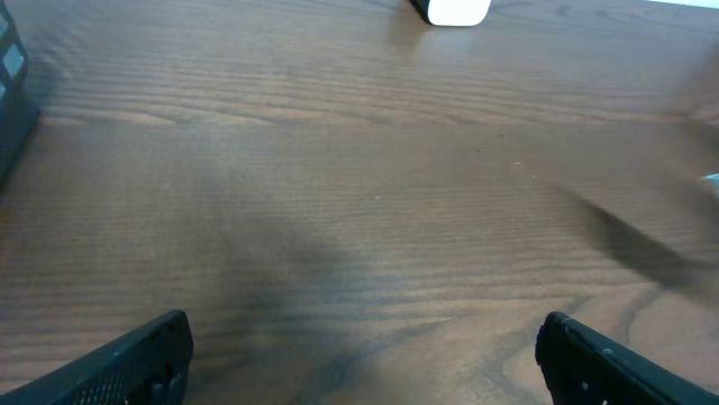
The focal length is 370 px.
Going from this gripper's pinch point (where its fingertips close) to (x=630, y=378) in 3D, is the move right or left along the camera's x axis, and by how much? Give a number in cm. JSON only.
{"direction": "right", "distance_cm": 4.8}

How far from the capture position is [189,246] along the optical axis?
0.22 metres

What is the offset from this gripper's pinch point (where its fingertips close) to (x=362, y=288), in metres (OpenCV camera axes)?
(0.001, 0.019, 0.130)

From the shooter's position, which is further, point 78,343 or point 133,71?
point 133,71

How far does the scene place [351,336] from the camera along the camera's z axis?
0.21 meters

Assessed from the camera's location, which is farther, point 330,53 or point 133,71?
point 330,53

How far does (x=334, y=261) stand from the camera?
0.761 feet

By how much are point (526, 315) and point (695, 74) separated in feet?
1.74

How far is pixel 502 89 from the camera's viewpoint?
393mm

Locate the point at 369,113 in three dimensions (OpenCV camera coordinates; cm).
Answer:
(0.6, -8.0, 32.5)

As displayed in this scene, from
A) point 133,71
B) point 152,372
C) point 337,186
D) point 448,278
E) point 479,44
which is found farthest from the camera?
point 479,44

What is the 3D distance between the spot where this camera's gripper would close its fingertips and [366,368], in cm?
11.7

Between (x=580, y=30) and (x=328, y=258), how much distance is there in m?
0.54

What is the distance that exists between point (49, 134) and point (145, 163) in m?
0.07

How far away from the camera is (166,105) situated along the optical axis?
283 millimetres

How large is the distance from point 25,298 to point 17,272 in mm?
17

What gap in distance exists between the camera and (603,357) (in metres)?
0.07

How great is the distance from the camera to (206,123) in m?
0.28

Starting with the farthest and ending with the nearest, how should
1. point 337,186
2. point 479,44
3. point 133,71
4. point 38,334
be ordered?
point 479,44 → point 133,71 → point 337,186 → point 38,334

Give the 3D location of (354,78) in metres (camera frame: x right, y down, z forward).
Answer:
(-0.007, -0.120, 0.352)

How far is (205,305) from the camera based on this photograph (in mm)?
200

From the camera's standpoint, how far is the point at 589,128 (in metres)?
0.38

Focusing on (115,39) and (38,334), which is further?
(115,39)

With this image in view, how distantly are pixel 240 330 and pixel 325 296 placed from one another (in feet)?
0.16

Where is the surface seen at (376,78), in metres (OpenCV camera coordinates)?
(0.015, -0.123, 0.359)

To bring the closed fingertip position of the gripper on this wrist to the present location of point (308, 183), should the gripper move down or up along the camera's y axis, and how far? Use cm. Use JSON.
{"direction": "up", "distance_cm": 4.7}
